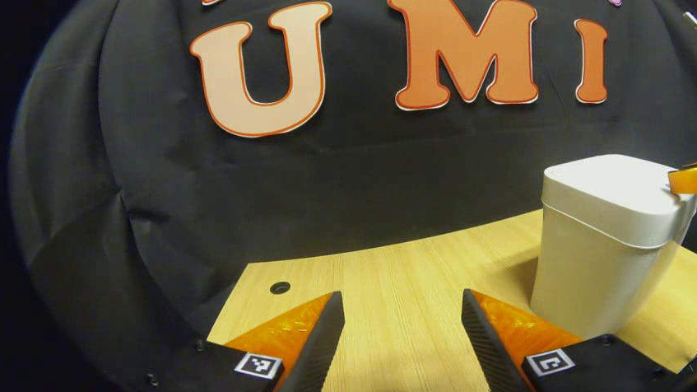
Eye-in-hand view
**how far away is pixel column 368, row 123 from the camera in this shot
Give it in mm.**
497

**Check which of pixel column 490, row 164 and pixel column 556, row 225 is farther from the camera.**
pixel column 490, row 164

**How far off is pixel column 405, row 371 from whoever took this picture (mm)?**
317

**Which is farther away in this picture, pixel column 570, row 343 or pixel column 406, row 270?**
pixel column 406, row 270

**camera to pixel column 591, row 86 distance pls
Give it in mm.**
371

